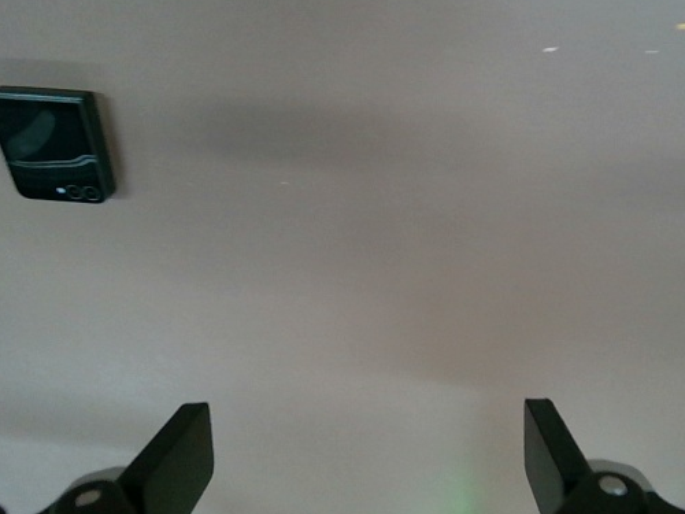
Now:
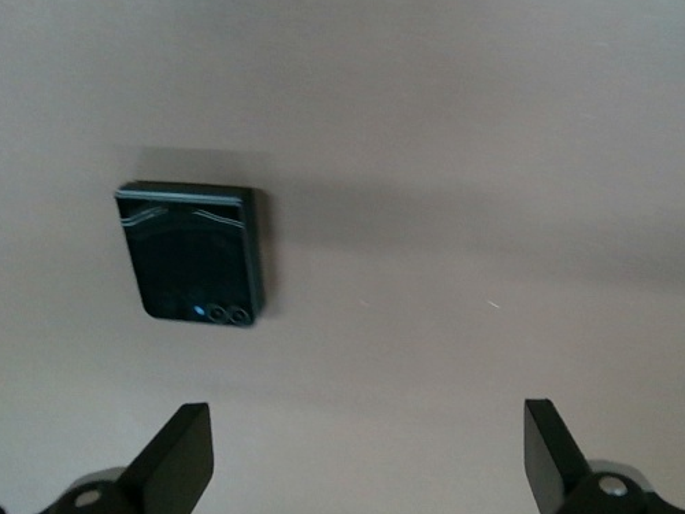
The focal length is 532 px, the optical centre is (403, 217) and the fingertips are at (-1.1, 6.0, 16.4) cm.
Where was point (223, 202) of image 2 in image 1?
[68, 101]
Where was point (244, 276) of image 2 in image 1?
[91, 161]
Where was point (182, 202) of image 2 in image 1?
[36, 101]
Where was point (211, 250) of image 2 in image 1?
[64, 140]
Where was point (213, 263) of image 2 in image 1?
[66, 151]
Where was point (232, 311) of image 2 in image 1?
[85, 190]
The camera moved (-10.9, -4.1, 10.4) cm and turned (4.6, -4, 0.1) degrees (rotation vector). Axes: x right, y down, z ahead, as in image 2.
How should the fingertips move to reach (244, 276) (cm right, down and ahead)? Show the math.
Same point in image 1: (91, 161)
Lens distortion: small
Corrected for the turn = (91, 161) rotated by (-4.6, 4, -0.1) degrees = (140, 206)
Parallax in x = 140 - 244 = -104 px
Pixels from centre = 140 - 403 = -263 px
Depth = (focal length * move right - pixels from centre * move ahead) / parallax = (532 * (-10.9) - (-263) * 10.4) / (-104) = (-5798.8 - (-2735.2)) / (-104) = -3063.6 / (-104) = 29.5 cm
Right of the camera = (x - centre x) * depth / focal length = (244 - 403) * 29.5 / 532 = -8.8 cm
Down from the camera = (y - centre y) * depth / focal length = (276 - 217) * 29.5 / 532 = 3.3 cm
From the fingertips = (right, down, depth) - fingertips = (-8.8, 3.3, 29.5) - (-1.1, 6.0, 16.4) = (-7.7, -2.7, 13.1) cm
Would the fingertips close on that exact spot? no
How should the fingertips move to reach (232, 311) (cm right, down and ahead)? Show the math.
Same point in image 1: (85, 190)
Lens distortion: small
Corrected for the turn = (85, 190) rotated by (-4.6, 4, -0.1) degrees = (134, 233)
Parallax in x = 134 - 232 = -98 px
Pixels from centre = 134 - 403 = -269 px
Depth = (focal length * move right - pixels from centre * move ahead) / parallax = (532 * (-10.9) - (-269) * 10.4) / (-98) = (-5798.8 - (-2797.6)) / (-98) = -3001.2 / (-98) = 30.6 cm
Right of the camera = (x - centre x) * depth / focal length = (232 - 403) * 30.6 / 532 = -9.8 cm
Down from the camera = (y - centre y) * depth / focal length = (311 - 217) * 30.6 / 532 = 5.4 cm
From the fingertips = (right, down, depth) - fingertips = (-9.8, 5.4, 30.6) - (-1.1, 6.0, 16.4) = (-8.7, -0.6, 14.2) cm
Would the fingertips close on that exact spot? no
